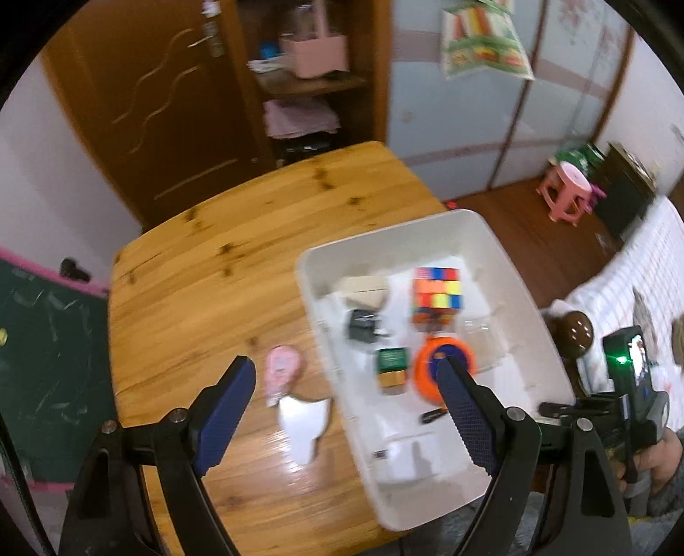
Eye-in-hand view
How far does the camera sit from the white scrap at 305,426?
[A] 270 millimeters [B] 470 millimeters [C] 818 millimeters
[A]
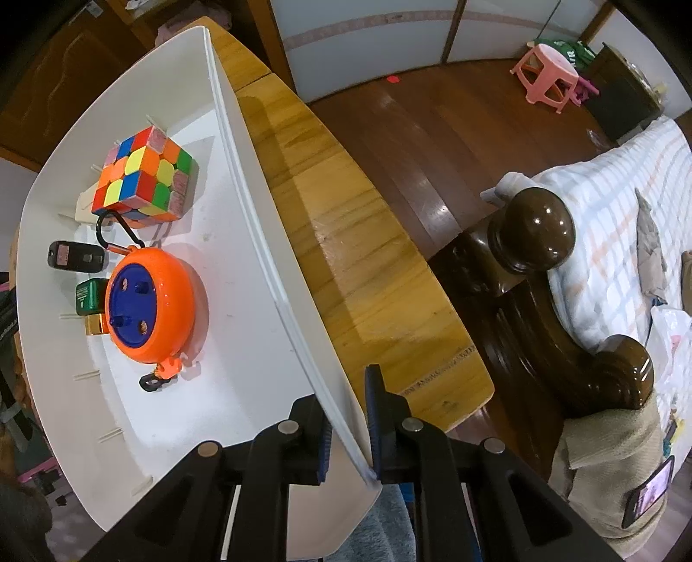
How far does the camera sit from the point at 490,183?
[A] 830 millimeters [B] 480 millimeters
[A]
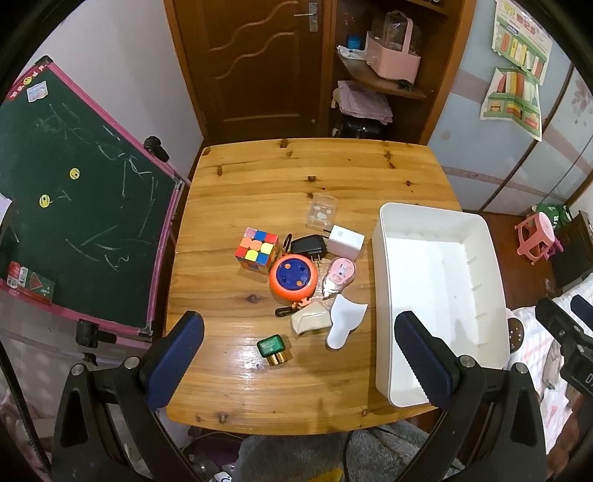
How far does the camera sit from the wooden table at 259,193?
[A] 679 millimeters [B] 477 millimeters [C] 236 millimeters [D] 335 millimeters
[B]
